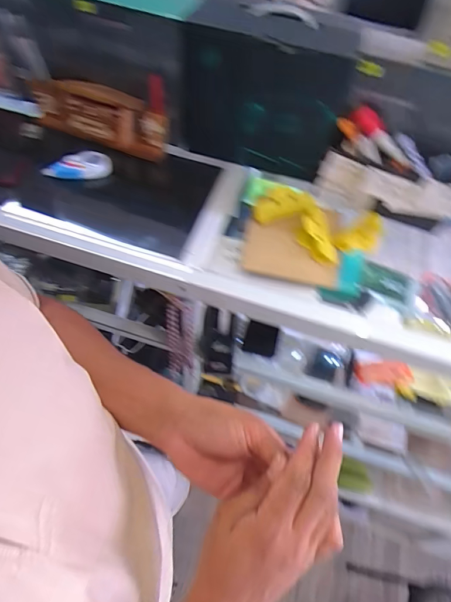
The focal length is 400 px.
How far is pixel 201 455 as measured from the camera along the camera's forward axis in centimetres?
35.3

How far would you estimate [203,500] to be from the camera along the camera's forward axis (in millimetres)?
1356

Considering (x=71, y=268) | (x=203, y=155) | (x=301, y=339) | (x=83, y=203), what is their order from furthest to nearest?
(x=301, y=339) > (x=83, y=203) > (x=71, y=268) > (x=203, y=155)

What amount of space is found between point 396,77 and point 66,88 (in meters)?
0.477

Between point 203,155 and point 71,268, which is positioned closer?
point 203,155

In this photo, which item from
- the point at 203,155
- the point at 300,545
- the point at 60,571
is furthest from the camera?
the point at 203,155

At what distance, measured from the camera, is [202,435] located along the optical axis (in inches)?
13.61

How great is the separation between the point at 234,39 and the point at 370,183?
269 mm

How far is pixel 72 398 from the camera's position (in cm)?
29.1

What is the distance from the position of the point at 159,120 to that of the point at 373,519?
4.559ft

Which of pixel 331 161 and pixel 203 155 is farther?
pixel 203 155

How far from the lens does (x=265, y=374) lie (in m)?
0.744

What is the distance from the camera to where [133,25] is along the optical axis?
1.737 feet

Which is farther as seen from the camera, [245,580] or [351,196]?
[351,196]

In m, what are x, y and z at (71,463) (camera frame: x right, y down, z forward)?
(-0.101, 0.107, 0.263)

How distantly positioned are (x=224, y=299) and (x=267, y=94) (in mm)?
290

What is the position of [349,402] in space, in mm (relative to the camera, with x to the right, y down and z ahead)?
(233, 190, 748)

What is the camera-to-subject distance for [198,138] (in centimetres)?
66.0

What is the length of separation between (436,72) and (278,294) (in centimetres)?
34.4

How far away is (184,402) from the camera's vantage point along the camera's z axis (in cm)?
36.7

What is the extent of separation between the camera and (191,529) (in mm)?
1317

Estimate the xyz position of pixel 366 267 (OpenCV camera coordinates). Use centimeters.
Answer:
(31.8, -7.7, 90.1)

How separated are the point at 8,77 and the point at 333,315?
651mm
